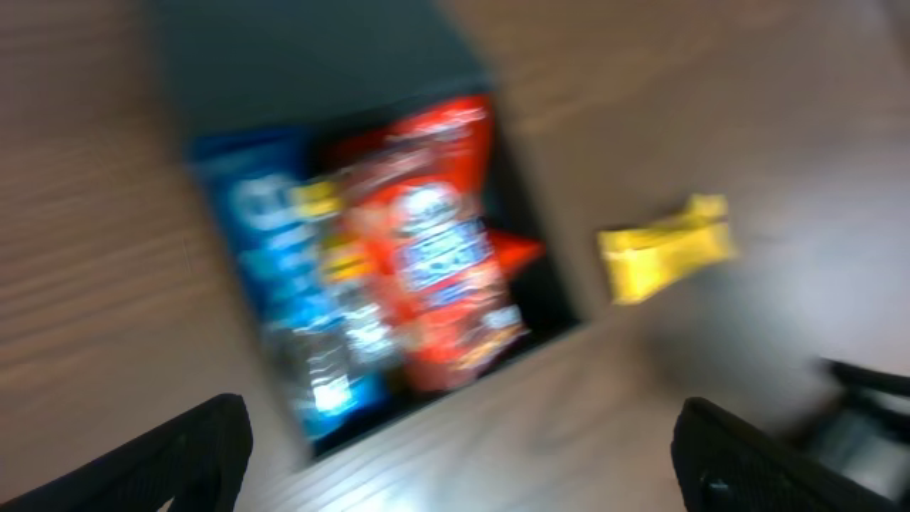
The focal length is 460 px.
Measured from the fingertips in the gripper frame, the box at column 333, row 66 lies 8 cm to the left, 5 cm up and 24 cm forward.
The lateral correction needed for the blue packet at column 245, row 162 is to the left.
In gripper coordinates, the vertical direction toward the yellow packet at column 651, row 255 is down.
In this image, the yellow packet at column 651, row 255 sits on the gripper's right.
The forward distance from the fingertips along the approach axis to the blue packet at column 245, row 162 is 18 cm.
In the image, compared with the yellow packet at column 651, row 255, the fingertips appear lower.
